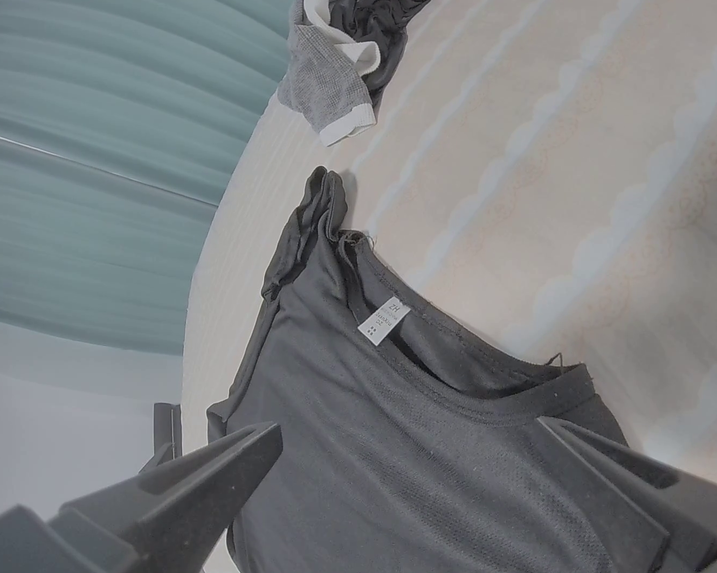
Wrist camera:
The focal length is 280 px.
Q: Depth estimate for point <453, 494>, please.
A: ~11.8cm
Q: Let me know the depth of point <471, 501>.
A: ~10.9cm
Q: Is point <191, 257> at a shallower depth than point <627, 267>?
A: no
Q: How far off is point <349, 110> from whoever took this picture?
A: ~28.0cm
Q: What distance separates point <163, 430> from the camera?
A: ~195.1cm
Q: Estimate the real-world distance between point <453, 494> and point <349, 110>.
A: ~34.7cm
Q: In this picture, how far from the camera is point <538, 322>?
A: ~11.2cm
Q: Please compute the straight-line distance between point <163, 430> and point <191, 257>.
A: ~146.7cm
